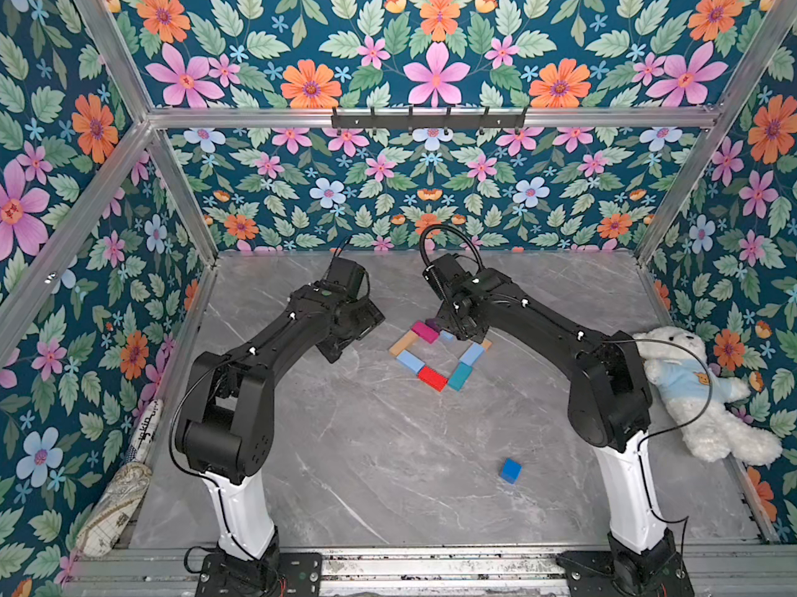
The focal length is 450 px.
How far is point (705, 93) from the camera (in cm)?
92.4
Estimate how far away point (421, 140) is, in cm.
100.9
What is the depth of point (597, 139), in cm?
101.0
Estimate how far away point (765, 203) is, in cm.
85.9
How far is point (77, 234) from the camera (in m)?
0.737
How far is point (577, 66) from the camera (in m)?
0.882
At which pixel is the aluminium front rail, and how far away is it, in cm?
(764, 575), 76.4 cm
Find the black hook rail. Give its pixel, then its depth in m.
(448, 120), 0.934 m
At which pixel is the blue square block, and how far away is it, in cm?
(510, 472), 85.1 cm
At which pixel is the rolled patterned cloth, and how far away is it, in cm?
(107, 524), 77.9 cm
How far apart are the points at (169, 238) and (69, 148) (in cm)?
33.6
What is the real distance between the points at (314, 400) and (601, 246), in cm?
86.8
